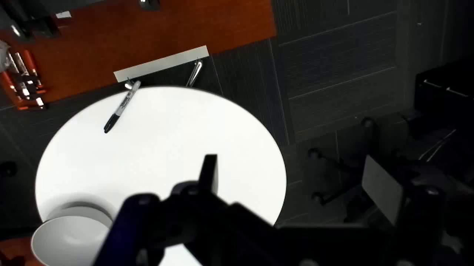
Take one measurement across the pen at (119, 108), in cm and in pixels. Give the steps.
Actual size ≈ 13.2 cm
Endpoints: (104, 132), (139, 81)
Apparent size = √((139 − 104)² + (132 − 81)²) = 62 px
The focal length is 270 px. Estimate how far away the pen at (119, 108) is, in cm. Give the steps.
Depth = focal length × actual size / apparent size = 270 × 13.2 / 62 = 57.5 cm
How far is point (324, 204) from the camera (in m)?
1.77
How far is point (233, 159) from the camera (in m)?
0.68
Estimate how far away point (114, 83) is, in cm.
125.9
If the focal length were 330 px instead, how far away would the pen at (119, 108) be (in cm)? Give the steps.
Depth = focal length × actual size / apparent size = 330 × 13.2 / 62 = 70.3 cm
